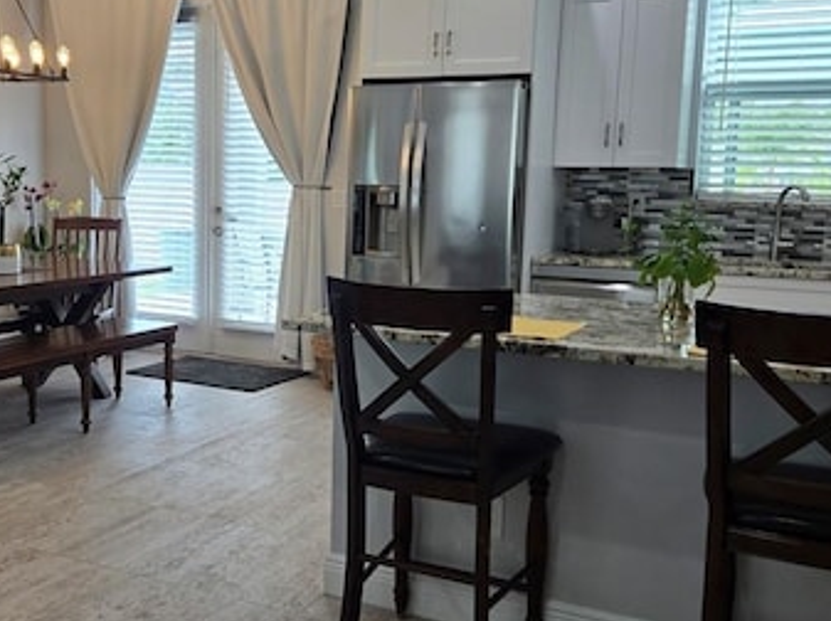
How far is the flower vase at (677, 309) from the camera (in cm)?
259.6
